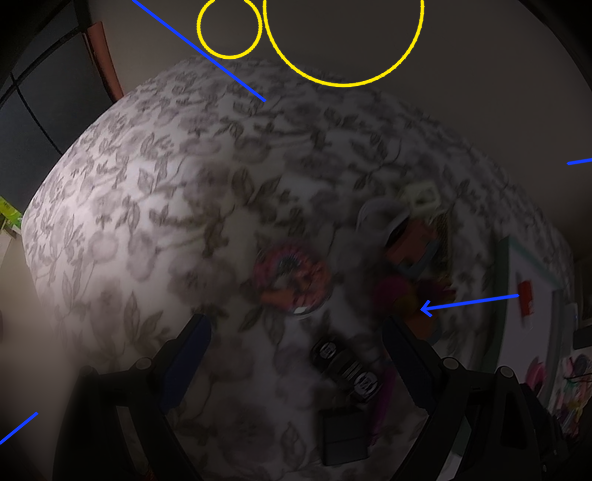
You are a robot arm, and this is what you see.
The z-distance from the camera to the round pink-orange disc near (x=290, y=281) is 18.8 cm.
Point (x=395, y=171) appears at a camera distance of 27.1 cm.
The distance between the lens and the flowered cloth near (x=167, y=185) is 25.0 cm.
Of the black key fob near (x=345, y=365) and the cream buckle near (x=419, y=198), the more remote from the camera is the cream buckle.
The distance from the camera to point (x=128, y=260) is 21.3 cm.
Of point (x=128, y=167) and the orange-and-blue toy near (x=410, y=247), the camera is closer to the orange-and-blue toy near (x=410, y=247).
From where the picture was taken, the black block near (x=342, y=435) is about 14.0 cm away.
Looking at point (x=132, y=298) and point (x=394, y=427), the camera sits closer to point (x=394, y=427).
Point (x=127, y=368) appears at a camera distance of 17.0 cm.
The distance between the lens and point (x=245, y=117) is 30.3 cm.
